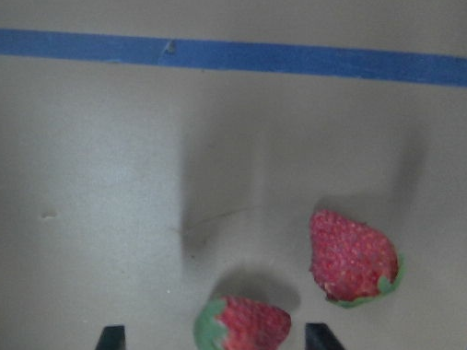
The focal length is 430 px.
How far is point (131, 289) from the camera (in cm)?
19.3
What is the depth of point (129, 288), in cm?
19.3
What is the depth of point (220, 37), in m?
0.154
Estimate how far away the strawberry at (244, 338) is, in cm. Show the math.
Actual span ~ 3.5 cm
Endpoints: (194, 325), (276, 347)
Apparent span = sqrt((276 - 194)**2 + (347 - 325)**2) = 85 px
Depth = focal length * actual span / apparent span = 430 * 3.5 / 85 = 17.7 cm
